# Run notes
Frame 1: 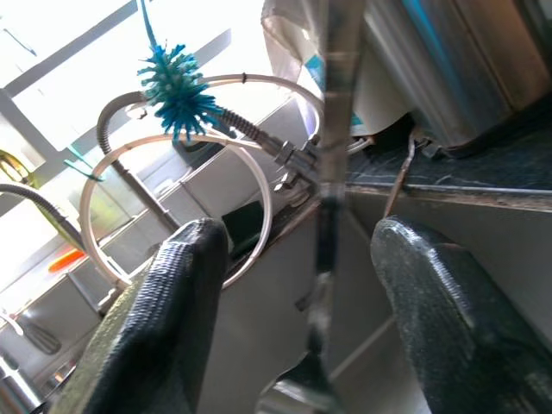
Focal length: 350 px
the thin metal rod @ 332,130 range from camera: 3.0 inches.
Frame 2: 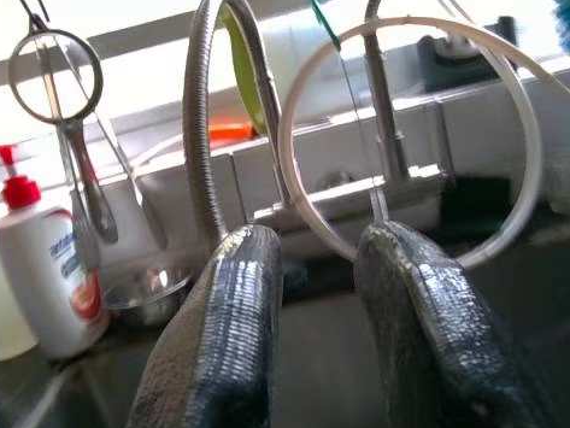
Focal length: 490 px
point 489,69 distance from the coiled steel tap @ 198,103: 13.0 inches.
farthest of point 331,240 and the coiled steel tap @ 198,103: Point 331,240.
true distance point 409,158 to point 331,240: 4.4 inches.
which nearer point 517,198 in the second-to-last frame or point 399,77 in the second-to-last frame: Point 517,198 in the second-to-last frame.
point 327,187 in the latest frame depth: 18.5 inches.
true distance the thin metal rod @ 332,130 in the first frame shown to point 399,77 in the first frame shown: 10.1 inches.
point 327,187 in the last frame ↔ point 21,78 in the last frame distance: 12.0 inches.
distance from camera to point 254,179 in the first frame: 20.3 inches.
